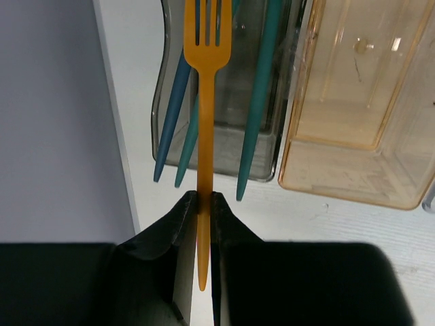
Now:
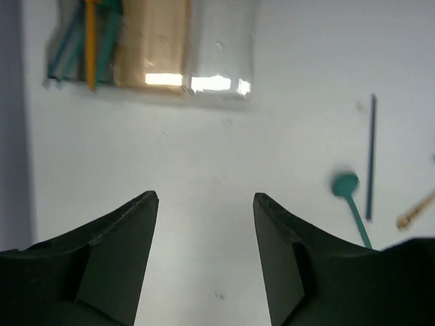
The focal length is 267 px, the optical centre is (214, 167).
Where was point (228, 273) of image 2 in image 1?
out of view
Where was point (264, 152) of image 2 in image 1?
out of view
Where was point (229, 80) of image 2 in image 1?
out of view
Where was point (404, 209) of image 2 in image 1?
out of view
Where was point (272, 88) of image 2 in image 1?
out of view
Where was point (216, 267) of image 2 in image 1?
out of view
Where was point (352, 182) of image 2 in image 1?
out of view
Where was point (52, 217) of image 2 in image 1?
hidden
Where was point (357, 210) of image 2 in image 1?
out of view
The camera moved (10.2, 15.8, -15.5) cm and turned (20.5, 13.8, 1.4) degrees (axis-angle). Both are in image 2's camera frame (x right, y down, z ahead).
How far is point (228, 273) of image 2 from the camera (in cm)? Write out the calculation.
Match in image 1: out of view, so can't triangulate
Depth ~ 41.4 cm
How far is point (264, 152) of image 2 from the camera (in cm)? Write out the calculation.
Match in image 1: out of view, so can't triangulate
Depth ~ 38.6 cm
